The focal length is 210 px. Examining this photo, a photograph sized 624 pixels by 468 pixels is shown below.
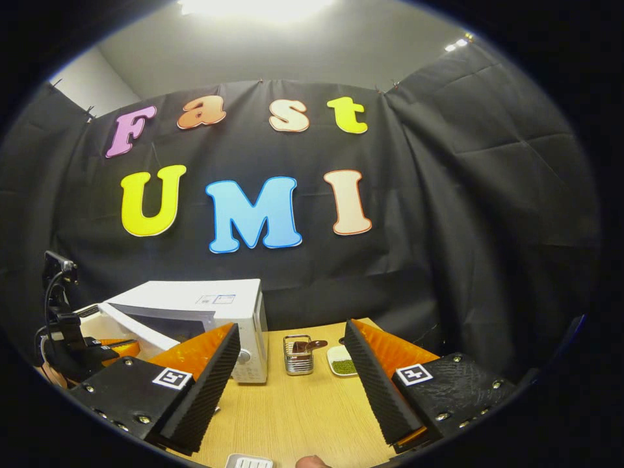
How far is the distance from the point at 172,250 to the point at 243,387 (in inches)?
23.14

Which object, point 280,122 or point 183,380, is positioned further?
point 280,122

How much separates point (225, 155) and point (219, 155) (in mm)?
24

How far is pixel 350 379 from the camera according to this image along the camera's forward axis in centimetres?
37.9

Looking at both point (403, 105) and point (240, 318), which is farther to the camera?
point (403, 105)

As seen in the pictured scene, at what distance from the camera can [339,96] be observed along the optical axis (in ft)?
2.799

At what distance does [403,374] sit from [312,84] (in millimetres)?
1231

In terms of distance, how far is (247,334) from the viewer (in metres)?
0.352

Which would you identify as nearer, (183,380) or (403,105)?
(183,380)

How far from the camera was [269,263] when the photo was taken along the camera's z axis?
0.733 m

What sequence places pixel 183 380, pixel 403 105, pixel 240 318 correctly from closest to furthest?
1. pixel 183 380
2. pixel 240 318
3. pixel 403 105

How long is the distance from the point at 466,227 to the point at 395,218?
12.29 inches

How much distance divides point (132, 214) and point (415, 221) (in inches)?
46.57

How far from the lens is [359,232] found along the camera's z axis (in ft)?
2.666

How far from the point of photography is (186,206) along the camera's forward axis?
2.195ft

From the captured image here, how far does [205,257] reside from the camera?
2.226ft

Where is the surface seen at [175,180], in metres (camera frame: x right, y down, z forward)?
(-0.525, -0.243, 0.657)

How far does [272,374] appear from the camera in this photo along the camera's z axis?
0.407m

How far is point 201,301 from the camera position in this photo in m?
0.400

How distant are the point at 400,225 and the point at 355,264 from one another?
275 millimetres

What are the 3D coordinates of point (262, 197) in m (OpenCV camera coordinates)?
(-0.183, -0.153, 0.744)

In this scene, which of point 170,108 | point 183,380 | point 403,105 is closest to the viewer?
point 183,380

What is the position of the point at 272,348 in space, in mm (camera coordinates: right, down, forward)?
(-113, 400, 544)
